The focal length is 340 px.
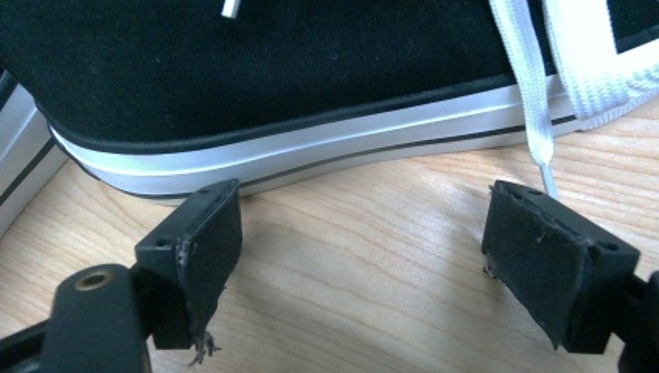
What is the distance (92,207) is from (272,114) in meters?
0.076

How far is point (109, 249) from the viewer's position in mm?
105

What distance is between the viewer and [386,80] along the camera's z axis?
3.41 inches

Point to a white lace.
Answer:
(532,100)

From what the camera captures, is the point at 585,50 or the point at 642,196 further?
the point at 642,196

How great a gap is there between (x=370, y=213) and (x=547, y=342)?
6.1cm

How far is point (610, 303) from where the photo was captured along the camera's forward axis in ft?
0.201

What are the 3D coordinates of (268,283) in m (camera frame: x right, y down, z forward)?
(-0.018, 0.029, 0.101)

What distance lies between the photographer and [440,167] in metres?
0.119

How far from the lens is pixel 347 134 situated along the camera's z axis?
9.3cm

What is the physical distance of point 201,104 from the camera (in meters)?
0.077

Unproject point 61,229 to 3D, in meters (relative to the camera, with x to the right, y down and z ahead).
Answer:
(-0.087, 0.014, 0.108)

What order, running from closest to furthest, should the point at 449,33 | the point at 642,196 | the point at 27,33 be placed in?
the point at 27,33, the point at 449,33, the point at 642,196

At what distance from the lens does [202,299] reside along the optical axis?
0.067 metres

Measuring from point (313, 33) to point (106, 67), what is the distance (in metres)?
0.044

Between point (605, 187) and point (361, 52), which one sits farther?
point (605, 187)

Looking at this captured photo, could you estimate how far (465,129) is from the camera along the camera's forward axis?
4.10 inches

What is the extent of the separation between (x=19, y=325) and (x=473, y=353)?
0.124 metres
